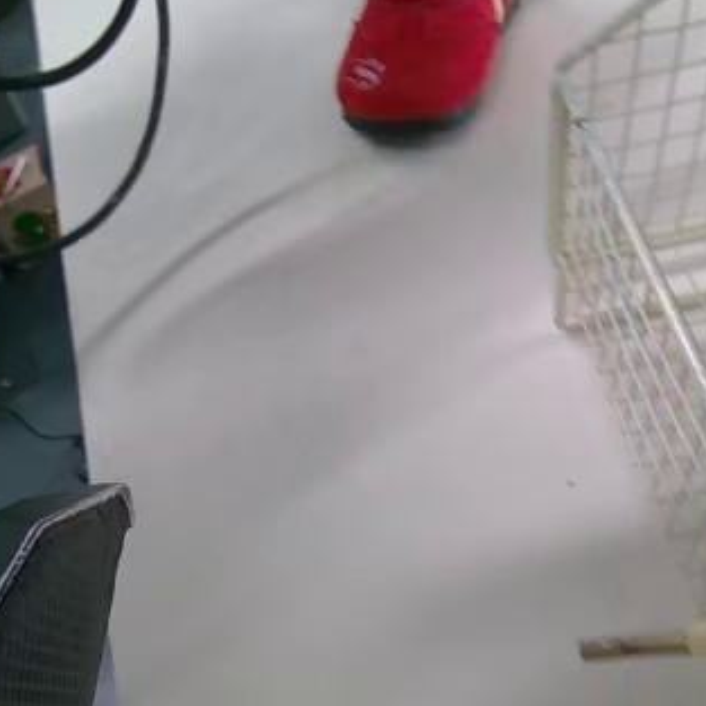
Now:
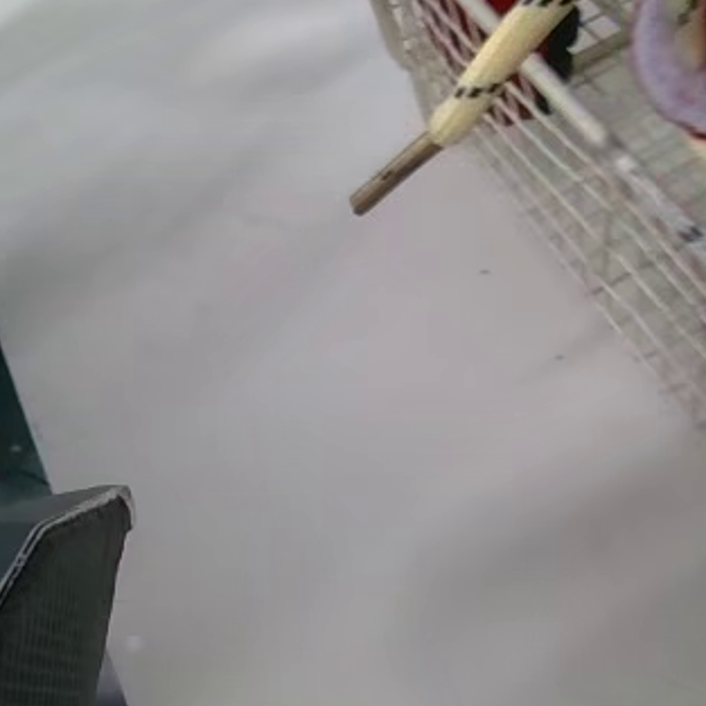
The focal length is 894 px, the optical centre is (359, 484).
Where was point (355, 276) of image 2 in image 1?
[475, 463]
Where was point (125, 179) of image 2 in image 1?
[260, 268]
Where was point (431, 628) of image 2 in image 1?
out of view
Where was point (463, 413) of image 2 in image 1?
[555, 648]
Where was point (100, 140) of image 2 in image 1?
[241, 215]
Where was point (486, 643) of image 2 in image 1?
out of view
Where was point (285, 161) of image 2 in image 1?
[427, 313]
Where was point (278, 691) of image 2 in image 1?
out of view
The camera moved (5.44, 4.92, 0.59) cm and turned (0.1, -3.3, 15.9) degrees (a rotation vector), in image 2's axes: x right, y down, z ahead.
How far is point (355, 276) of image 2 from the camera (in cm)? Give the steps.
Same point in image 1: (475, 463)
Lens distortion: small
Corrected for the turn = (475, 463) rotated by (-0.1, 3.3, -15.9) degrees = (517, 426)
Parallax in x = 517 - 355 = 162 px
Pixels from centre = 517 - 359 = 158 px
Depth = (focal length * move right - pixels from centre * move ahead) / parallax = (894 * 5.44 - 158 * 0.59) / 162 = (4863.36 - 93.22) / 162 = 4770.14 / 162 = 29.4 cm
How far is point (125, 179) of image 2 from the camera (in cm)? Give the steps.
Same point in image 1: (260, 268)
Lens distortion: small
Corrected for the turn = (260, 268) rotated by (-0.1, 3.3, -15.9) degrees = (257, 299)
Parallax in x = 257 - 125 = 132 px
Pixels from centre = 257 - 359 = -102 px
Depth = (focal length * move right - pixels from centre * move ahead) / parallax = (894 * 5.44 - (-102) * 0.59) / 132 = (4863.36 - (-60.18)) / 132 = 4923.54 / 132 = 37.3 cm
